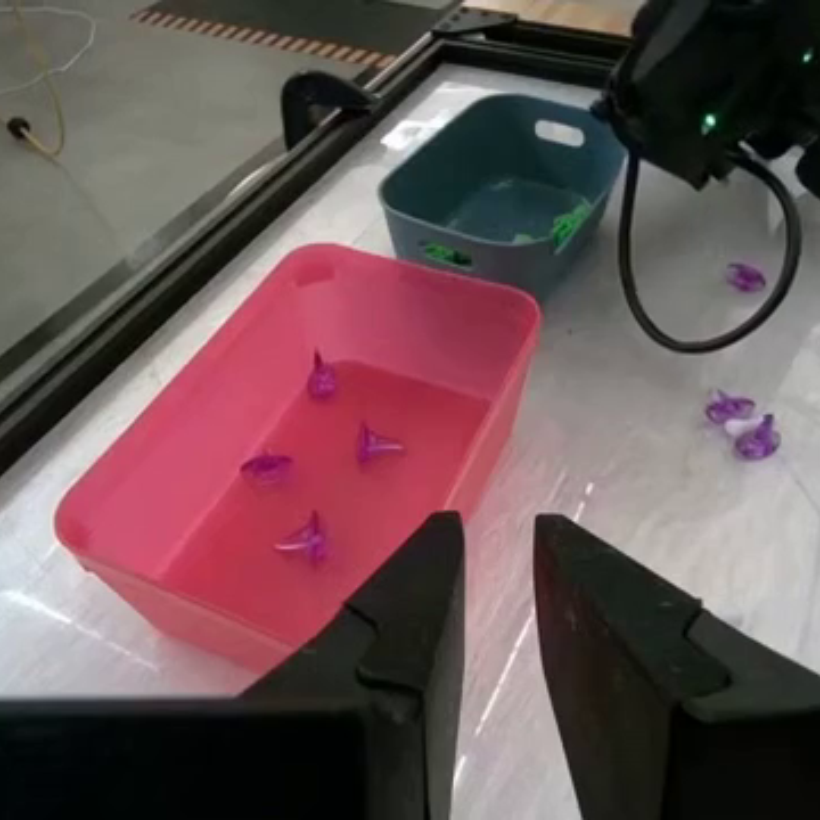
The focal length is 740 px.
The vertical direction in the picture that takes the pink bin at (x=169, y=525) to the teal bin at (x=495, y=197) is up.
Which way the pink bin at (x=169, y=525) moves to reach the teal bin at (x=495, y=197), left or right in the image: right.
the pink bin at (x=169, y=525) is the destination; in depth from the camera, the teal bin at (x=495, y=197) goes closer
